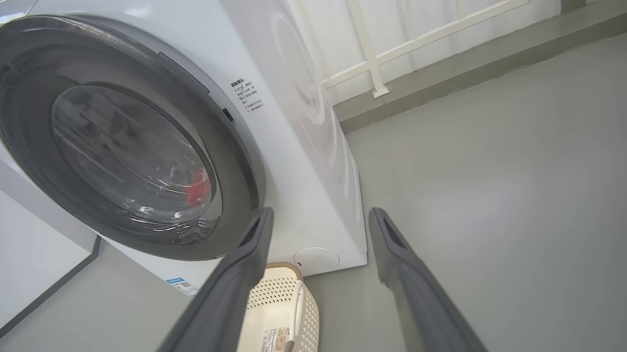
**Question:** Pick the nearer of the spot at pixel (514, 133) and the spot at pixel (565, 257).
**Answer:** the spot at pixel (565, 257)

**Question:** Which is nearest the camera out of the spot at pixel (194, 59) and the spot at pixel (67, 193)?
**Answer:** the spot at pixel (194, 59)

**Question:** Tell me how far into the scene the spot at pixel (501, 270) sits, measured from the camera. (in cm)
**Answer:** 45.2 cm

